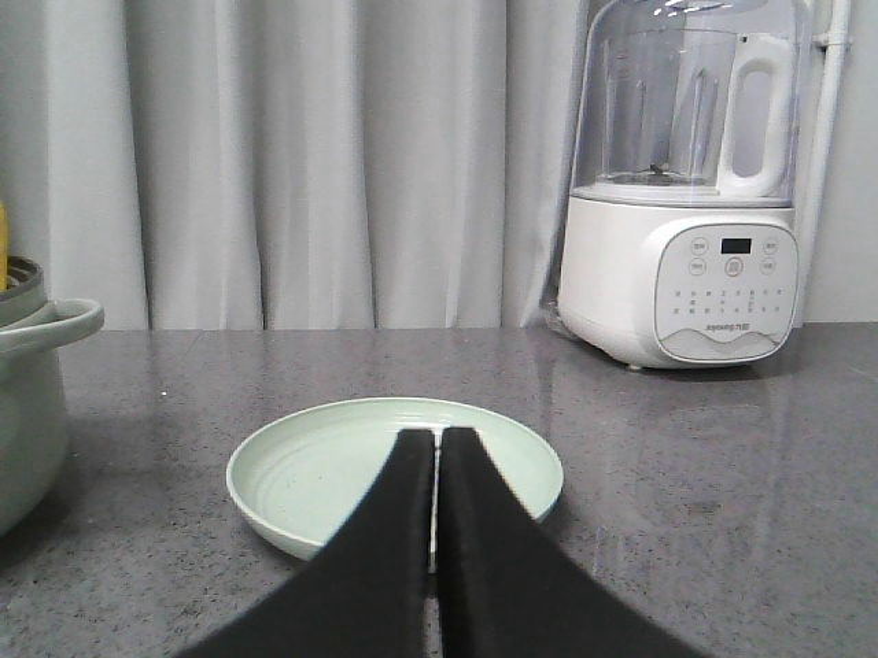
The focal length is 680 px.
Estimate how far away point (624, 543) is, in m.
0.391
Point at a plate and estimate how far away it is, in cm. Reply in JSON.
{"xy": [299, 473], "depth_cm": 43.8}
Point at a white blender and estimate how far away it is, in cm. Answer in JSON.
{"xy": [681, 261], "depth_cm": 62.9}
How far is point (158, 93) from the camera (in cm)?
73.9
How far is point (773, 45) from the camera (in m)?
0.649
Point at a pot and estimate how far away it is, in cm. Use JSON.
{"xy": [37, 325], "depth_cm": 32.7}
